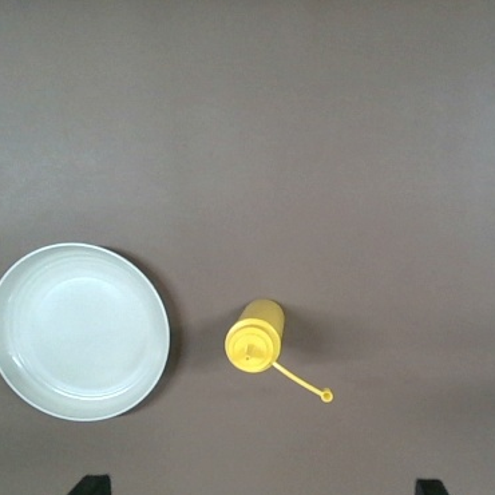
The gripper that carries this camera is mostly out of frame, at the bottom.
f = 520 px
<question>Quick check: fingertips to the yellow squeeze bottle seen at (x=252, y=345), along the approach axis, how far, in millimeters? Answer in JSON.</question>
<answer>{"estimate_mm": 278}</answer>
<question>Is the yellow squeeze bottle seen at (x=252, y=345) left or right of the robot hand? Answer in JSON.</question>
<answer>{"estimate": "left"}</answer>
